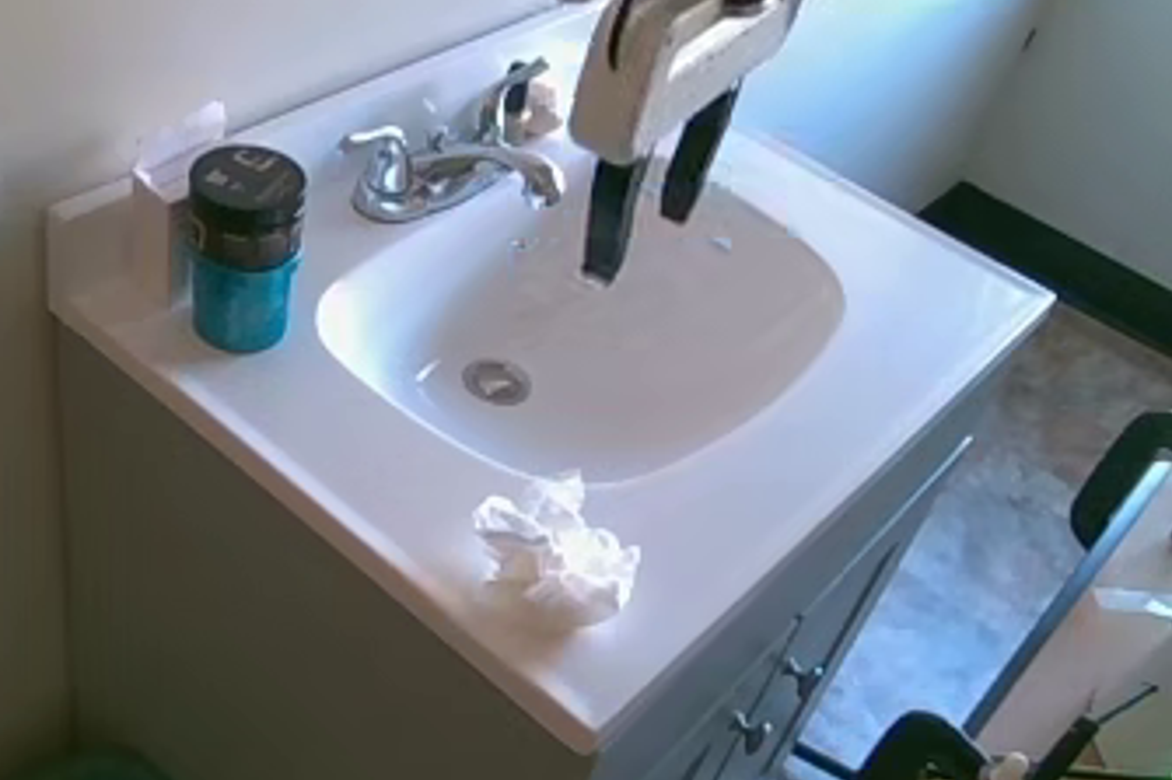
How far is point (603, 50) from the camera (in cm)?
65.7
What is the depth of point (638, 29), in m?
0.65
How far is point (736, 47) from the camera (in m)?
0.73
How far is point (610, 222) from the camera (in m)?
0.76
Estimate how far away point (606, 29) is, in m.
0.65
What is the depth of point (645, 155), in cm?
72.0
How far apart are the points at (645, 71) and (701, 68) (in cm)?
6.9
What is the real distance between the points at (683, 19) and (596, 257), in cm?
16.2
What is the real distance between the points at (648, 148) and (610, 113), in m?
0.06
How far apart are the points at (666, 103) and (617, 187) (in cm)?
6.2
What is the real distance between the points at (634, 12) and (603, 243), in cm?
15.9
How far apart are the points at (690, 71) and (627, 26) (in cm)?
6.9
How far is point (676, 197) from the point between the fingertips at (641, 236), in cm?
4.0
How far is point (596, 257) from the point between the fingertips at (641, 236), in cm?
5.0
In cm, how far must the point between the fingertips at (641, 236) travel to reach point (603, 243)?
5.5
